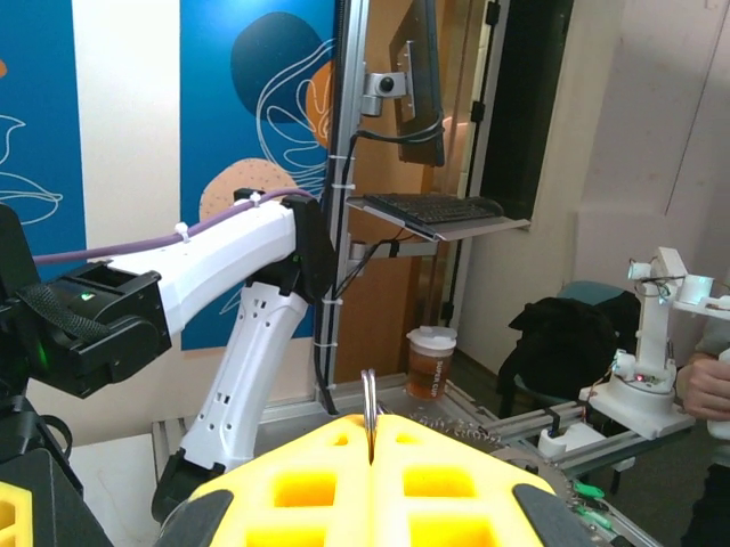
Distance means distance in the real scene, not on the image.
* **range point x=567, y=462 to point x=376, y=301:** 1.8 feet
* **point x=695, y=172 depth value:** 8.0 feet
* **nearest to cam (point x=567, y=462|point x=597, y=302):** point x=567, y=462
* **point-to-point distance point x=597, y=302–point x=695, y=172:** 3.5 feet
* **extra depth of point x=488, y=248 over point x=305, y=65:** 6.7 feet
